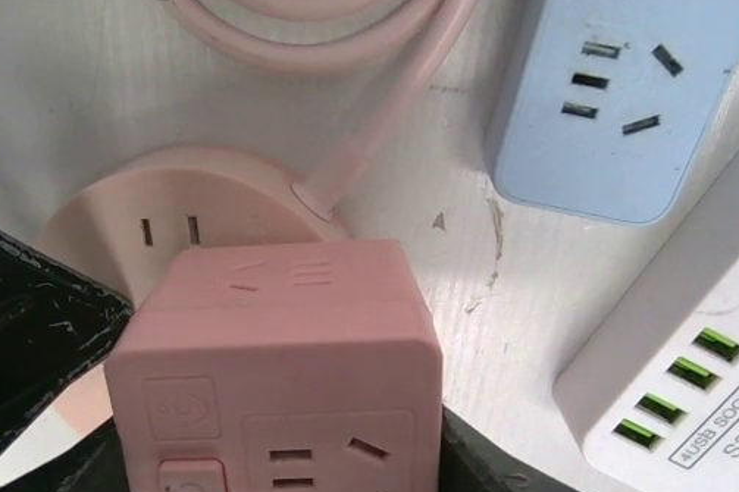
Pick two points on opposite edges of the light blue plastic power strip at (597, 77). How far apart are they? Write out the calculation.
Actual span ≈ 4.5 cm
Edge pixels: (519, 53), (714, 114)
Span in the image = √((714 - 519)² + (114 - 53)²) = 204 px
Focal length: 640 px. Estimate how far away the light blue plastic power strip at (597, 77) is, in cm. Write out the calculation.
Depth = focal length × actual span / span in the image = 640 × 4.5 / 204 = 14.1 cm
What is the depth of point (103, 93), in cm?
18.0
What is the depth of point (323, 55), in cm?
16.6
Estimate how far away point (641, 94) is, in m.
0.139
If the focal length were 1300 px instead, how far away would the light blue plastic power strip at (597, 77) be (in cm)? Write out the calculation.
Depth = focal length × actual span / span in the image = 1300 × 4.5 / 204 = 28.7 cm
